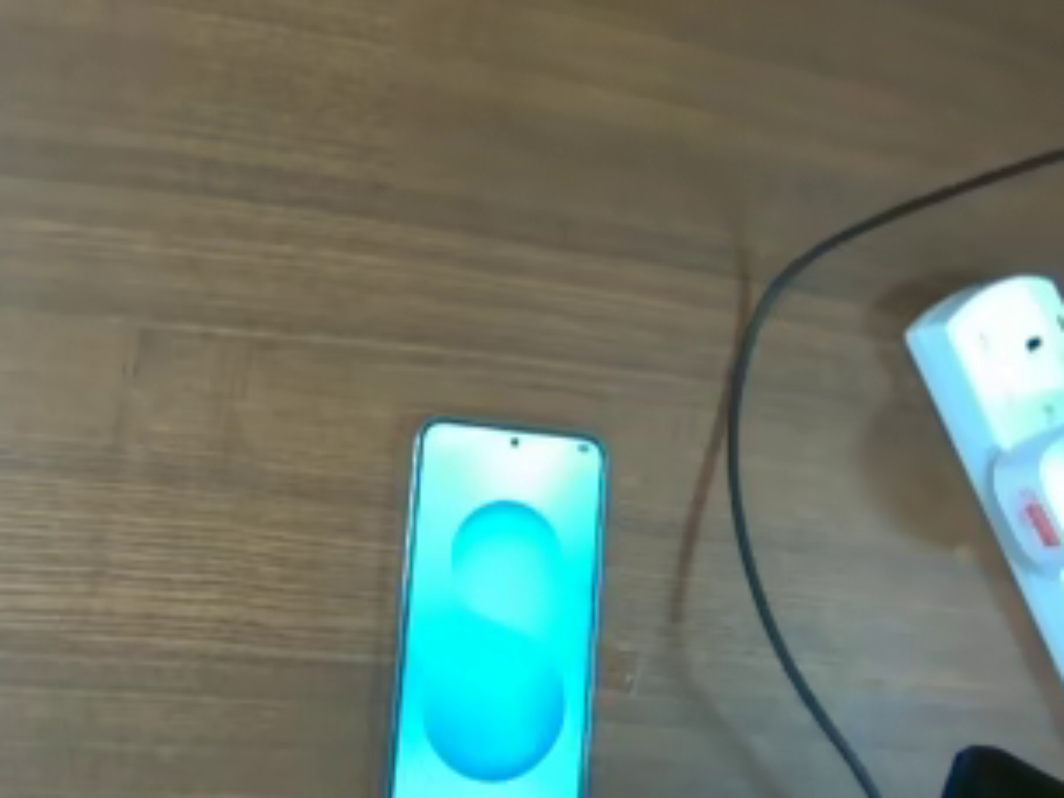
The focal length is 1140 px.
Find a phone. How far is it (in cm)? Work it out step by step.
Location: (509, 484)
Opposite edges: (405, 636), (594, 650)
Size in the image = sqrt((594 - 405)^2 + (650 - 636)^2) = 190 px
Actual size: about 6.8 cm
Distance from the camera = focal length * actual size / size in the image = 1140 * 6.8 / 190 = 40.8 cm
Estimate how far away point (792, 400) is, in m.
0.443
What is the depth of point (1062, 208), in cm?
49.1
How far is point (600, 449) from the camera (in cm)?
40.8
